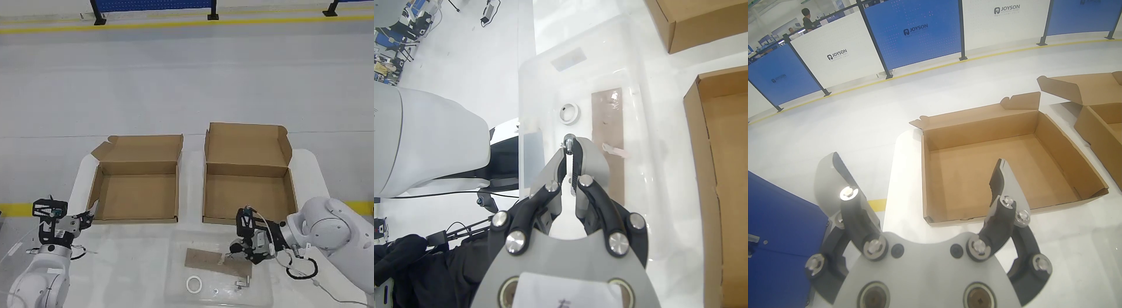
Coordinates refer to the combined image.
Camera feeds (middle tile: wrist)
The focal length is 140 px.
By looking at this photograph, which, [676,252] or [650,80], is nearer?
[676,252]

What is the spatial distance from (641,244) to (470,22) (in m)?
3.103

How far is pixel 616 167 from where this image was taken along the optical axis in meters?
0.253

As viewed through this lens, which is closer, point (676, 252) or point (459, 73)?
point (676, 252)

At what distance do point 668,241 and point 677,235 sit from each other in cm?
1.7

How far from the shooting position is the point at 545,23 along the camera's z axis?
371 millimetres

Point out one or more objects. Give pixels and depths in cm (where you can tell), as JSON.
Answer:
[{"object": "small bolt", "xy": [569, 142], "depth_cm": 12.8}, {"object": "clear tray", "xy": [524, 87]}]

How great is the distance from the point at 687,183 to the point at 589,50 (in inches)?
10.26

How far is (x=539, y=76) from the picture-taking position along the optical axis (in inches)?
11.03

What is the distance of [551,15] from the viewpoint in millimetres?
366

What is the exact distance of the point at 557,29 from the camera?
1.147 ft

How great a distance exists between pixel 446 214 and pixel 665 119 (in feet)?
7.833

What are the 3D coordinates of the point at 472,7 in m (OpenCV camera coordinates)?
(-1.492, -2.240, 1.980)

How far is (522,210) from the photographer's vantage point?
0.073m

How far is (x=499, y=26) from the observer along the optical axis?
1652 mm

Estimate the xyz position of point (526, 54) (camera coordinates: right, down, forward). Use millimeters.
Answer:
(-416, -1015, 1460)

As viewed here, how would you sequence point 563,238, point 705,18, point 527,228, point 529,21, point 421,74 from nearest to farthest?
point 527,228 < point 705,18 < point 563,238 < point 529,21 < point 421,74

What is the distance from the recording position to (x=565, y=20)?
34.3 centimetres
